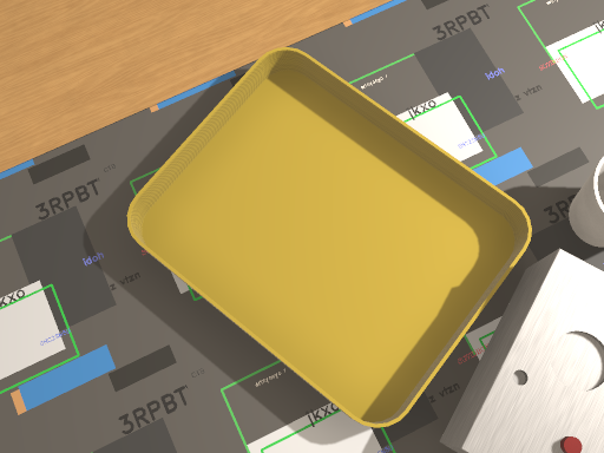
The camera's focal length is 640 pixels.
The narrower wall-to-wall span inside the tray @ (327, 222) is 21.7cm.
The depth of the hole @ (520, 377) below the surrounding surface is 0.6cm.
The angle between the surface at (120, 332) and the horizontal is 0 deg.
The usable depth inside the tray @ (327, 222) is 3.7cm.
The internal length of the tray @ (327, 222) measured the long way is 27.6cm.
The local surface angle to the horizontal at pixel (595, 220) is 82 deg.
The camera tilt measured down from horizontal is 75 deg.
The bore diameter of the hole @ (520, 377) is 1.1cm.
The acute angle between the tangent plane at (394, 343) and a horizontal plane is 0 deg.
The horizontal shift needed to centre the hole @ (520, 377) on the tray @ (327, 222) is 18.5cm.
